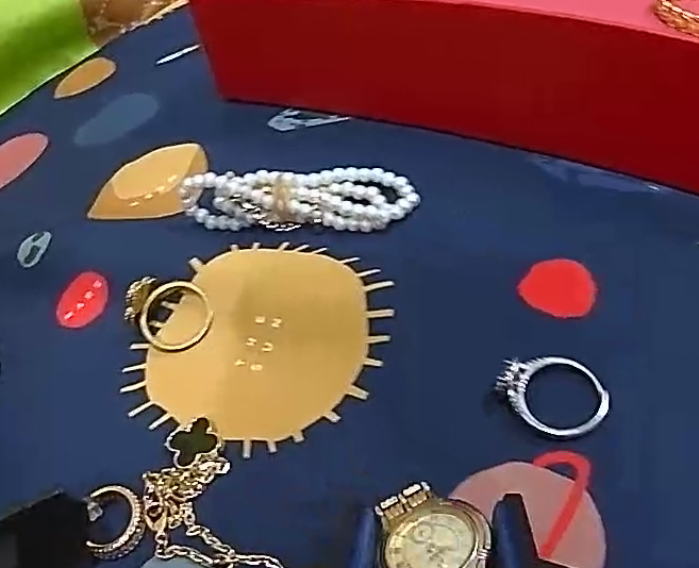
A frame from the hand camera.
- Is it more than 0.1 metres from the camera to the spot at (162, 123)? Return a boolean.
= true
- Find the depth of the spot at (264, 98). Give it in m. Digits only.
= 0.249
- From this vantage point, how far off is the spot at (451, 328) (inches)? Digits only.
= 6.2
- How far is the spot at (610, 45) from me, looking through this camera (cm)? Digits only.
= 15.5
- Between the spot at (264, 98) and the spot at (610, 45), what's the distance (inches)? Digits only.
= 5.4
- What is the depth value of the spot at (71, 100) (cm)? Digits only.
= 31.2
